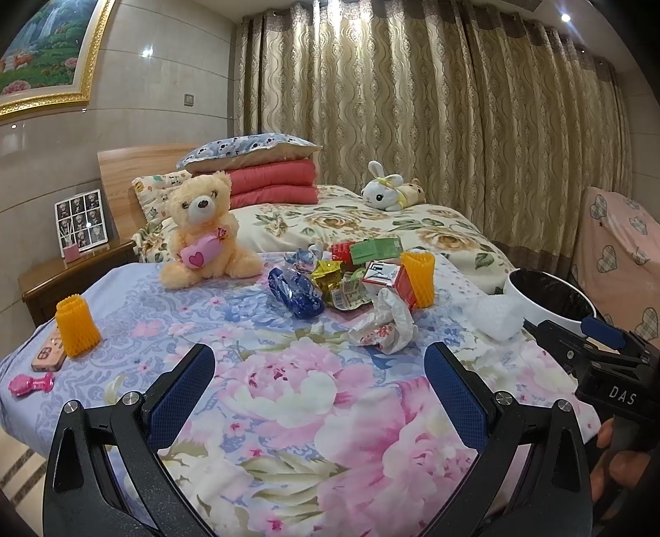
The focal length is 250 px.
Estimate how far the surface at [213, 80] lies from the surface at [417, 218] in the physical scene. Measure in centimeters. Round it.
187 cm
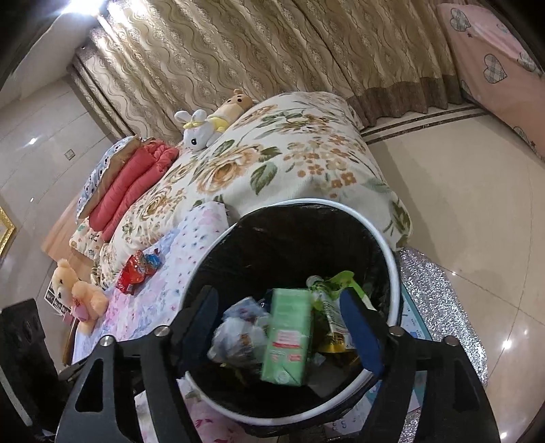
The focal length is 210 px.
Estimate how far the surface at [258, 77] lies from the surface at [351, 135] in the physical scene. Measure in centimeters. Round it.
98 cm
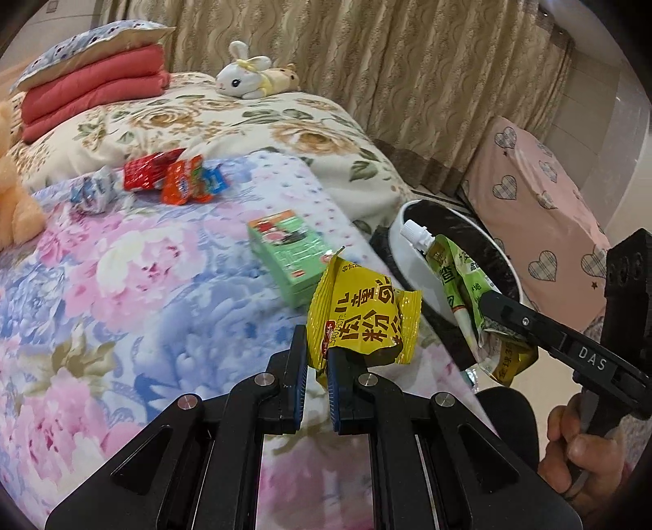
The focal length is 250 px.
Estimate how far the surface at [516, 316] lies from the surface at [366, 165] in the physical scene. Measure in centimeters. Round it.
41 cm
